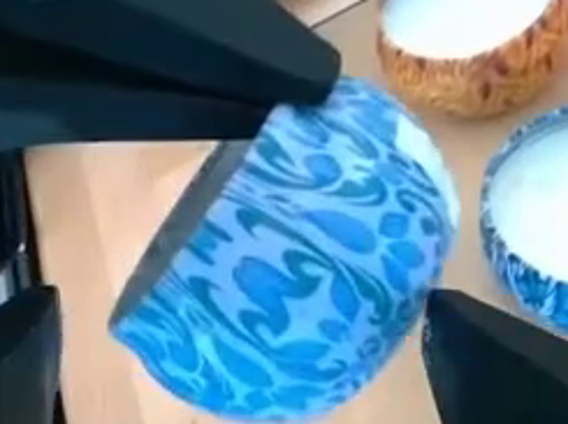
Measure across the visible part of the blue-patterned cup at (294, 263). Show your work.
Physical span ~ 5.1 cm
Edges: (202, 406), (398, 105)
Span in pixels = sqrt((398 - 202)**2 + (406 - 105)**2) = 359 px
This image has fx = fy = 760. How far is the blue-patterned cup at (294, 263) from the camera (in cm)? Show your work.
Distance = focal length * physical span / span in pixels = 760 * 5.1 / 359 = 10.8 cm
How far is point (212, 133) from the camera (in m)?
0.11
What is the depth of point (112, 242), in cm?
49.8
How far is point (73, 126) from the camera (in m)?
0.11
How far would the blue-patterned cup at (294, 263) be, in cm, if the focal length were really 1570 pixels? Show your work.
Distance = focal length * physical span / span in pixels = 1570 * 5.1 / 359 = 22.3 cm
